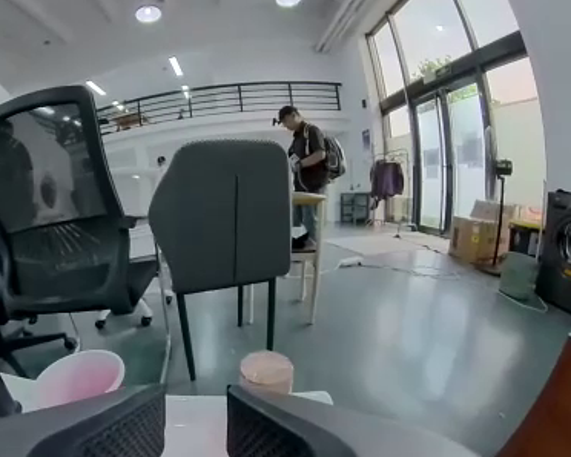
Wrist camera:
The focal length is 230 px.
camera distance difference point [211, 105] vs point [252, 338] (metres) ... 3.66
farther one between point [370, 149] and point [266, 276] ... point [370, 149]
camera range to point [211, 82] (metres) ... 4.61
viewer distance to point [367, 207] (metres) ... 4.93
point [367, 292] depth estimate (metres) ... 1.64
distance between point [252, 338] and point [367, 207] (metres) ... 4.41
